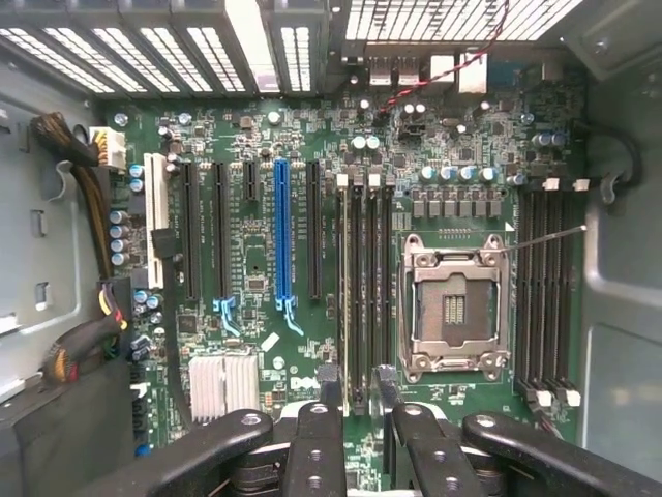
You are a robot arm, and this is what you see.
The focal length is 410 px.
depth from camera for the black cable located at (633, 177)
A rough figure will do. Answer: 0.24 m
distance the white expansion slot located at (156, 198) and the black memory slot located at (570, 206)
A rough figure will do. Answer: 0.28 m
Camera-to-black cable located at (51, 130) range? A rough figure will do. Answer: 0.20 m
